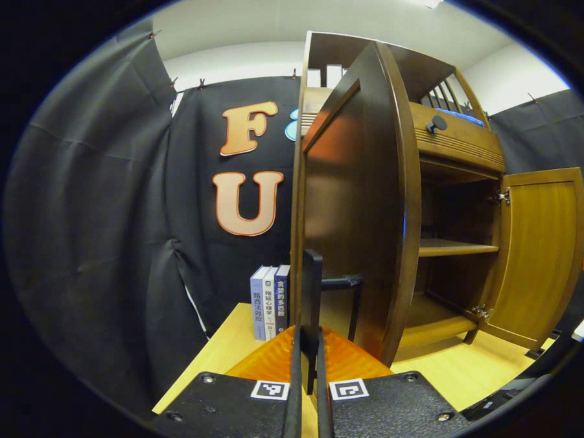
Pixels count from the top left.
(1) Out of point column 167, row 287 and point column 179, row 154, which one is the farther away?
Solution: Looks like point column 179, row 154.
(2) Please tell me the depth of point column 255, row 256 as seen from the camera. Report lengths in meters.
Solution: 0.975 m.
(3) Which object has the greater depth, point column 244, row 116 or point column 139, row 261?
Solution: Point column 244, row 116 lies farther out.
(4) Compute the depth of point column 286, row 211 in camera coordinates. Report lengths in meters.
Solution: That's 0.952 m.
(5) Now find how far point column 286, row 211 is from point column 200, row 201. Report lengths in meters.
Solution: Best guess: 0.438 m.
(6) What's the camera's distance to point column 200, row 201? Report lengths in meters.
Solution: 0.970 m or so.
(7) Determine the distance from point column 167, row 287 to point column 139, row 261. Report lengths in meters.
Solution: Best guess: 0.208 m.
